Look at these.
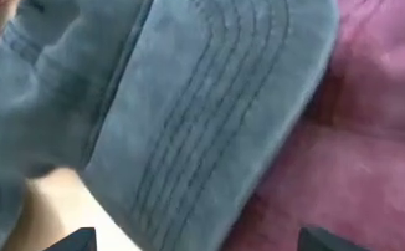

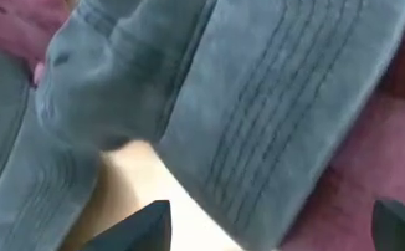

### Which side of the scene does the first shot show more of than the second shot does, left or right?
right

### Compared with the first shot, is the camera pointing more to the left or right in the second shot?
left

